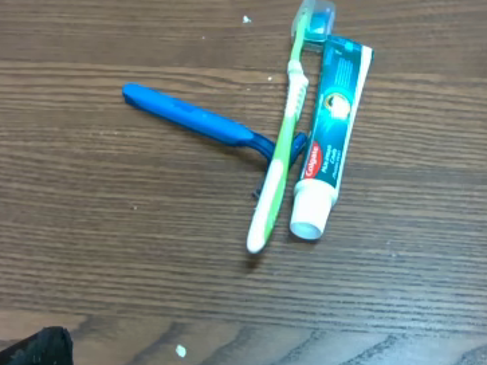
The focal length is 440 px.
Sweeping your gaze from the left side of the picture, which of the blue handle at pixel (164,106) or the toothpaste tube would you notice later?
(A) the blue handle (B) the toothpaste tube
B
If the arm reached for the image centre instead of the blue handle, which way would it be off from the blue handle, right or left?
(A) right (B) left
A
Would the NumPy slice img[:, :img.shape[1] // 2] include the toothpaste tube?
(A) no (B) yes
A
